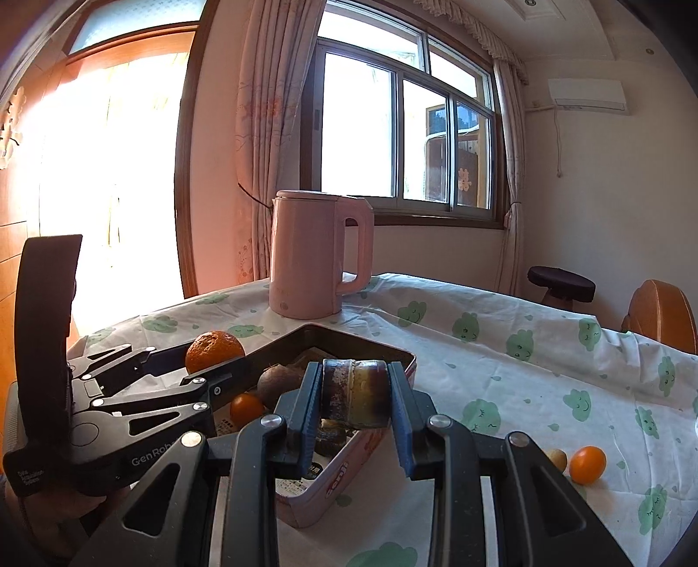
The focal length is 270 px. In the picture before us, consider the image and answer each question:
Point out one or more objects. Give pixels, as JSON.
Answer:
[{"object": "pale small fruit", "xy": [558, 458]}]

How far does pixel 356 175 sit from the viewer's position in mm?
1347

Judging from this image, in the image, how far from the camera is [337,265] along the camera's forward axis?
46.5 cm

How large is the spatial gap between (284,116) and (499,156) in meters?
1.92

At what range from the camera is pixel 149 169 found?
0.77 meters

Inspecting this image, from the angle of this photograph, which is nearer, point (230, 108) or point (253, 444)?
point (253, 444)

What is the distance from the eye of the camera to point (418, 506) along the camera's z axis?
0.15 metres

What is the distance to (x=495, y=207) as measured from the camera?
6.540 feet

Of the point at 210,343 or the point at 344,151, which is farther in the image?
the point at 344,151

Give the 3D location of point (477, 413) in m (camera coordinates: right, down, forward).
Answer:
(0.132, 0.118, 0.240)

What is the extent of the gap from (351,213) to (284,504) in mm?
402

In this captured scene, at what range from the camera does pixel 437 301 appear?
1.442ft

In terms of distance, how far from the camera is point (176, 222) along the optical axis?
2.927ft

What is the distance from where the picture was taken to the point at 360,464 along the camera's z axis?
0.611ft

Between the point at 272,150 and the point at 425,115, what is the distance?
1214 mm

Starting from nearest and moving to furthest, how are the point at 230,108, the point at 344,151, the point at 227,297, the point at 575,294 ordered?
the point at 227,297 → the point at 230,108 → the point at 344,151 → the point at 575,294

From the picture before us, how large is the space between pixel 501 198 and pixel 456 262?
2.756 ft

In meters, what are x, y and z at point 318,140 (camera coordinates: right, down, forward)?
(-0.159, -0.750, 1.091)
